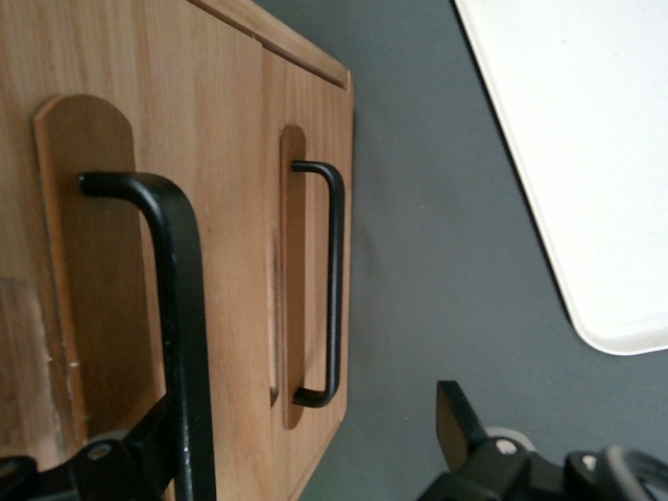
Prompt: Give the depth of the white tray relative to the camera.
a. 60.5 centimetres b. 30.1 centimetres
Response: b

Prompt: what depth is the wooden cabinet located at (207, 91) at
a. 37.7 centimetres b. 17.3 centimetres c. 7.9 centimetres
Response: b

